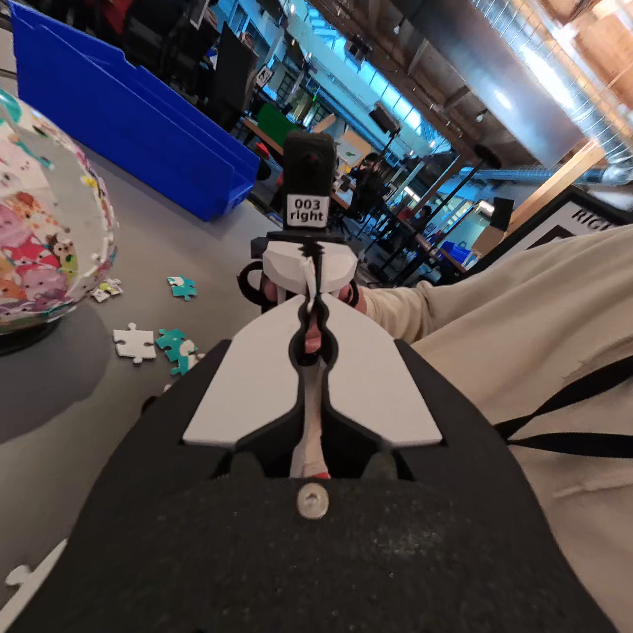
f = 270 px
Question: Estimate how far from the lens the blue bin at x=130, y=113 is.
Answer: ~34.7 cm.

Question: Distance from camera: which is greater, the spot at x=554, y=238 or the partly built puzzle ball at x=41, y=239?
Answer: The spot at x=554, y=238.

Question: Which is at less depth: the spot at x=250, y=452 or the spot at x=603, y=104?
Answer: The spot at x=250, y=452.

Question: between the spot at x=556, y=45 and the spot at x=366, y=383 which is further from camera
Answer: The spot at x=556, y=45.

Question: Tell me the distance between the partly built puzzle ball at x=41, y=239 and the blue bin at x=130, y=113.
Answer: ~34.4 cm.

